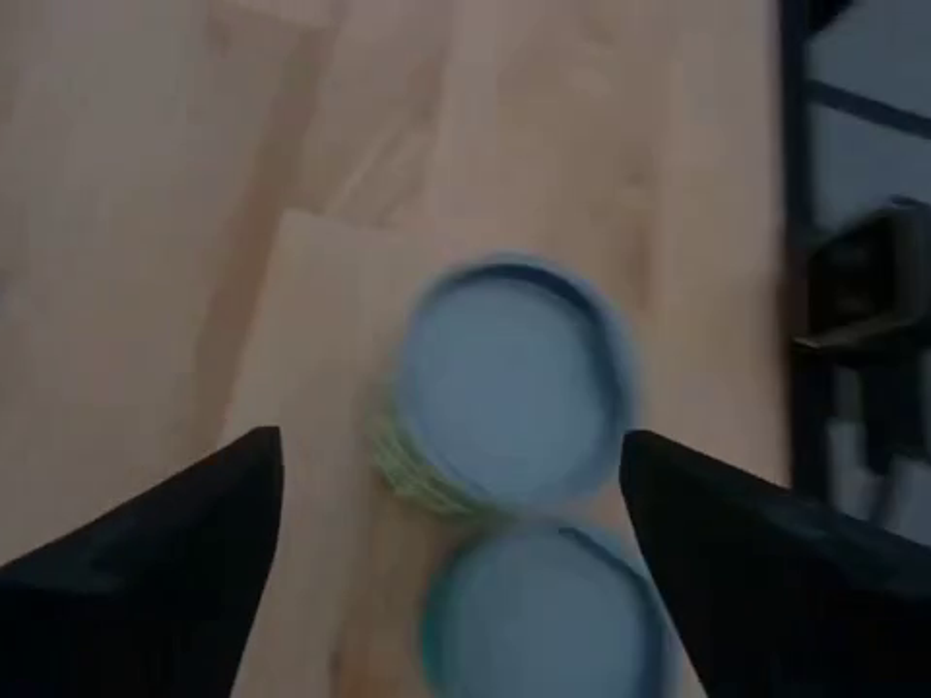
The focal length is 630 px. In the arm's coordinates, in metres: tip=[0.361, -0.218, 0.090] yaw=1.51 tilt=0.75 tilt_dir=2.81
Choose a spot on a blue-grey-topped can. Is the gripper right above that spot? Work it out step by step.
Blue-grey-topped can: pixel (505, 425)
Where the gripper would land: (375, 519)
Error right in the picture ≈ 0.021 m
Error up in the picture ≈ 0.016 m
Picture right, in the arm's axes = (cos(yaw), sin(yaw)) = (cos(1.51), sin(1.51)) = (0.061, 0.998)
Picture up, in the arm's axes = (-sin(yaw), cos(yaw)) = (-0.998, 0.061)
Move = error right × picture right + error up × picture up = 0.021 × (0.061, 0.998) + 0.016 × (-0.998, 0.061) = (-0.015, 0.022) m
Goal = tip + move = (0.361, -0.218) + (-0.015, 0.022) = (0.346, -0.196) m
Distance to move = √((-0.015)² + 0.022²) = 0.027 m
Lined up (within 0.02 m)? 0.027 ≥ 0.02, so no
